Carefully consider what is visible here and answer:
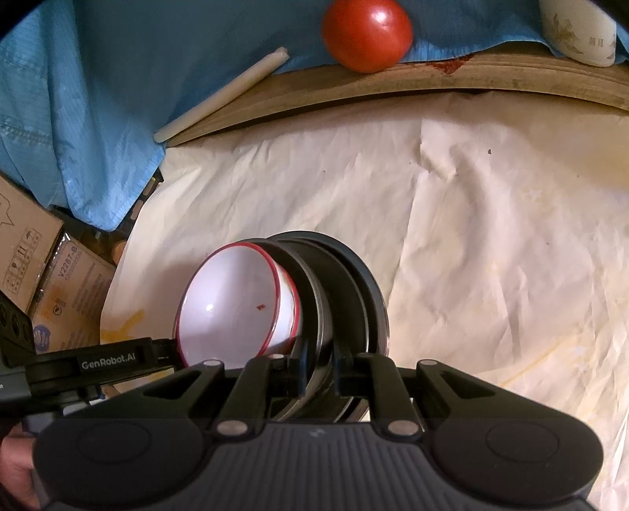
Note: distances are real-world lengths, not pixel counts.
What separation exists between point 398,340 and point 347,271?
68mm

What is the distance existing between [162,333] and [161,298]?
0.155ft

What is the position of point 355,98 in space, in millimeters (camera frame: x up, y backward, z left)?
(170, -247, -36)

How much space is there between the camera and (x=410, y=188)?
8.49 inches

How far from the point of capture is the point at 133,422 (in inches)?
1.94

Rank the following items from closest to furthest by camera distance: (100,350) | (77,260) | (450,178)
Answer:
(100,350) < (450,178) < (77,260)

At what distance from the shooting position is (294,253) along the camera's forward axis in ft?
0.496

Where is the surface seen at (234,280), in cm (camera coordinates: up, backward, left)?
(-0.5, -17.4, 5.2)

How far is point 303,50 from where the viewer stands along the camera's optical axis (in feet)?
0.764

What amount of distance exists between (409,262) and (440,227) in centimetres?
3.5

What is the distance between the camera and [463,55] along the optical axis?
0.478 ft

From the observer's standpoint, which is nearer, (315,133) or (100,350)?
(100,350)

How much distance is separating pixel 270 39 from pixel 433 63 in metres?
0.180

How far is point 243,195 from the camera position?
0.317 m

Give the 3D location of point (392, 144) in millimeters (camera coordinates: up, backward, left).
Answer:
(113, -232, -65)

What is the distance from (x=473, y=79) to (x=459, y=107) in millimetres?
56

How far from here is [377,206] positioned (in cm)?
22.5

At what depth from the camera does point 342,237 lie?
0.760 feet

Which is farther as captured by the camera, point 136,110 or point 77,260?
point 77,260

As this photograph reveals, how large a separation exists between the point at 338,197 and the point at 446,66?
14.5 cm

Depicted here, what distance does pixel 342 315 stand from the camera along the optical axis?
0.139 meters

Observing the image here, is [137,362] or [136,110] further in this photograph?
[136,110]

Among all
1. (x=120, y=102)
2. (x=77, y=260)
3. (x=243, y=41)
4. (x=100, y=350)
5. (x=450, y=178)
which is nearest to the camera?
(x=100, y=350)
